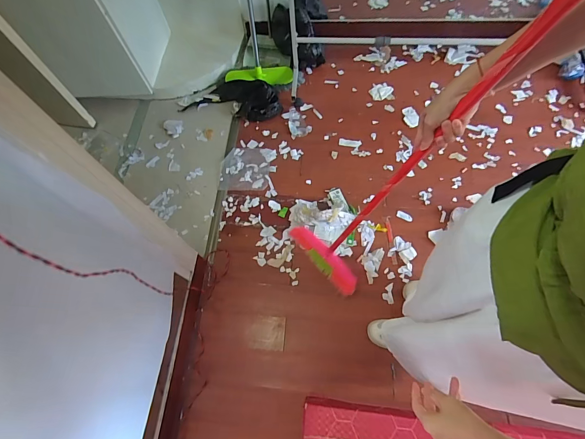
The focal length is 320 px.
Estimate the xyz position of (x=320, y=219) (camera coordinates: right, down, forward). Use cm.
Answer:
(11.9, -0.2, 134.2)

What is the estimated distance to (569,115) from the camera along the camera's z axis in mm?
1524

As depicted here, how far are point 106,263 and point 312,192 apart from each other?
90.6cm

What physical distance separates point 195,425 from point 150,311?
0.447 metres

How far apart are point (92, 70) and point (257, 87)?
76.4cm

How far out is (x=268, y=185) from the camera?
144.6 cm

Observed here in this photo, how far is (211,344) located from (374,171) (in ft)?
3.333

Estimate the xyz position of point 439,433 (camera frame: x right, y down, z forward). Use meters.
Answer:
(0.210, 0.306, 0.466)

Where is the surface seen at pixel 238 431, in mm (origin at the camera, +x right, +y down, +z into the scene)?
(-189, 736, 1112)

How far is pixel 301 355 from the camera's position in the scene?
1200 mm

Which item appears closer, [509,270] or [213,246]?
[509,270]

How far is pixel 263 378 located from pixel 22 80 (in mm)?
1501

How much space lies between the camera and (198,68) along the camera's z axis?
1719 millimetres

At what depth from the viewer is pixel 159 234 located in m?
0.913

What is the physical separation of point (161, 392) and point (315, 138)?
1.220 m

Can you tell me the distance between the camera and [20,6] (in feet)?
3.830

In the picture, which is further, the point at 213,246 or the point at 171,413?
the point at 213,246

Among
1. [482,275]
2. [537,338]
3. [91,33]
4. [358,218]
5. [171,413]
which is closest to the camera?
[537,338]

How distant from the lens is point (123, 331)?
1004 millimetres

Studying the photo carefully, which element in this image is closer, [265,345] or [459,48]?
[265,345]

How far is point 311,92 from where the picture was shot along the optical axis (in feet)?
5.277

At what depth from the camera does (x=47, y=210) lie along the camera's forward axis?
0.552 metres

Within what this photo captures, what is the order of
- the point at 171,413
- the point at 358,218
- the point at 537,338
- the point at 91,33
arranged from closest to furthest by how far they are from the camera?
the point at 537,338 → the point at 358,218 → the point at 171,413 → the point at 91,33
